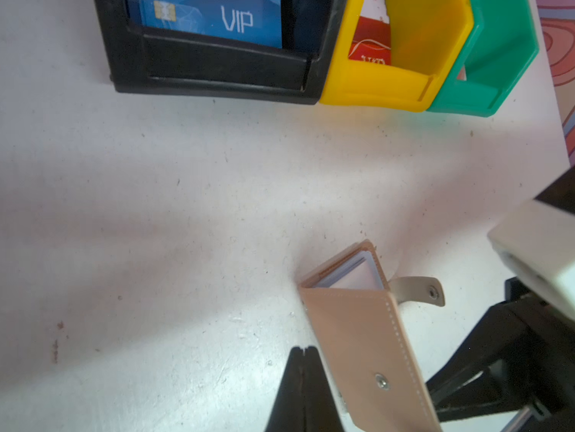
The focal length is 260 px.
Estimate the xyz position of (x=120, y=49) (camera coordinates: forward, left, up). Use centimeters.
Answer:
(12.0, 7.5, 7.0)

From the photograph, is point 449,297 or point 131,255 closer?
point 131,255

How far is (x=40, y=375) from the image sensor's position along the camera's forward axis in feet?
0.422

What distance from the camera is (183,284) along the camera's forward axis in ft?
0.516

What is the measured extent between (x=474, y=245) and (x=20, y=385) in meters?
0.382

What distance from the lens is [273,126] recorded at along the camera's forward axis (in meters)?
0.195

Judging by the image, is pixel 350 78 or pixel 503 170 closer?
pixel 350 78

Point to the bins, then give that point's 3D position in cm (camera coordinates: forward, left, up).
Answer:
[377,86], at (19.3, -7.0, 9.3)

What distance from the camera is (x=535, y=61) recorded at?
422 mm

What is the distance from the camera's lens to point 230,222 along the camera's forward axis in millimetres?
173

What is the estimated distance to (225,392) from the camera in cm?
15.9

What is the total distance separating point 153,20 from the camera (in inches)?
5.95

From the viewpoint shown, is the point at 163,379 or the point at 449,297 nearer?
the point at 163,379

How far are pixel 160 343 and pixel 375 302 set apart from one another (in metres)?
0.121

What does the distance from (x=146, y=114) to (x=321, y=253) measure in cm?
14.6

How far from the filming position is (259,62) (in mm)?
150

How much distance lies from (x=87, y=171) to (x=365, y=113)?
0.701 ft

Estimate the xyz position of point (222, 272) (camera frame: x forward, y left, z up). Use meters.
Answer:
(0.167, 0.041, -0.034)
